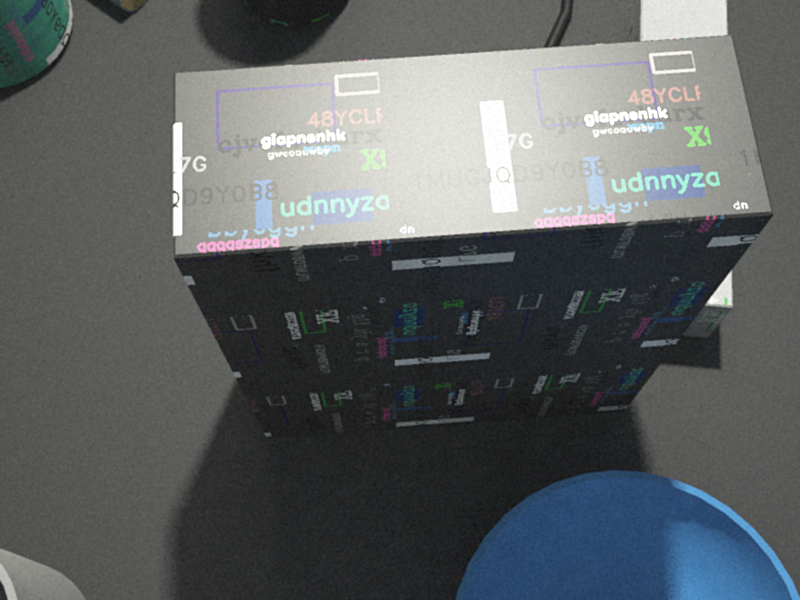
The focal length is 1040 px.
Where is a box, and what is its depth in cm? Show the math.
Pixel: (461, 226)
Opposite edges: (174, 258), (770, 218)
Apparent span = sqrt((770 - 174)**2 + (258 - 218)**2) = 597 px
Real span ~ 16.7 cm
Depth = focal length * real span / apparent span = 1040 * 16.7 / 597 = 29.1 cm
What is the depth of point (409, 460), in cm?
48.2
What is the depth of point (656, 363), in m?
0.42
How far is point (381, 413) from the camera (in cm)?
45.8
